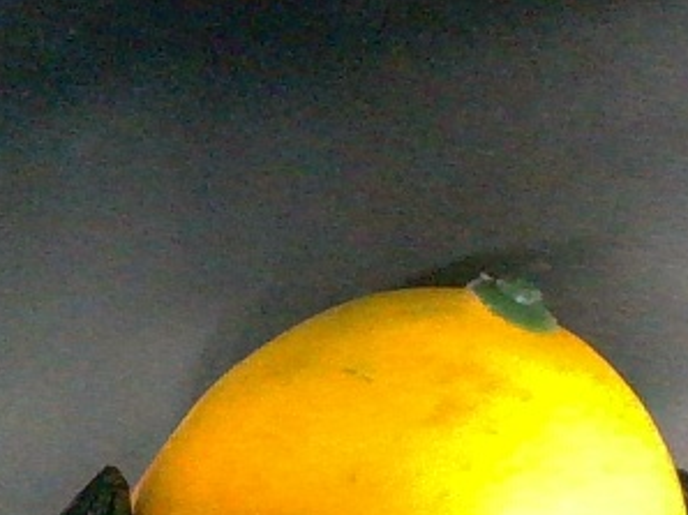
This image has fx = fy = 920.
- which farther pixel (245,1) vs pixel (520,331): pixel (245,1)
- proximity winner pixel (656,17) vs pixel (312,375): pixel (312,375)
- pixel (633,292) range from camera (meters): 0.120
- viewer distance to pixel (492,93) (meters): 0.118
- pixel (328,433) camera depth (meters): 0.085
